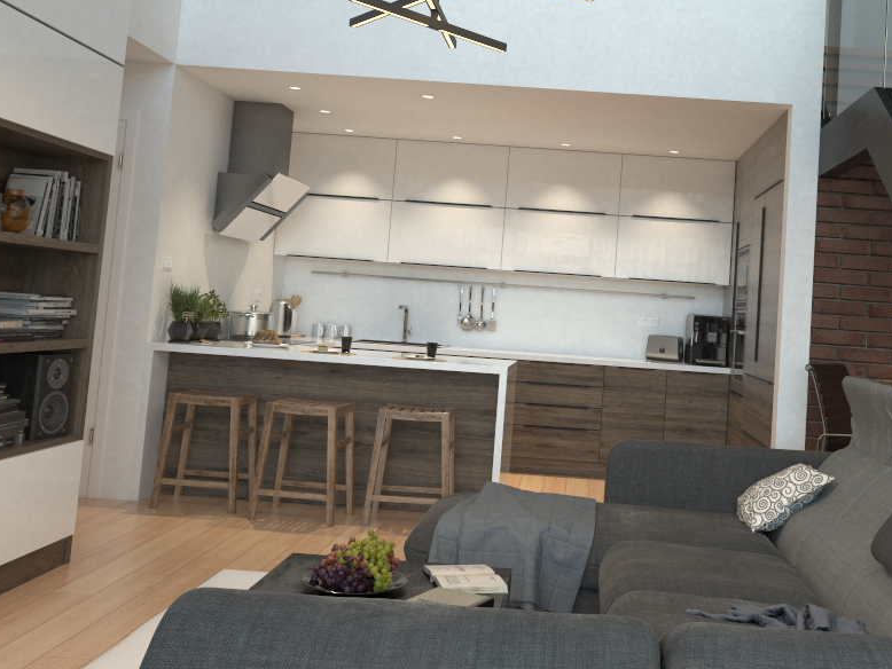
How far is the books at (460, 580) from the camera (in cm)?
303.8
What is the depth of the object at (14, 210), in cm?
384.4
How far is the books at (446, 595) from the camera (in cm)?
271.5
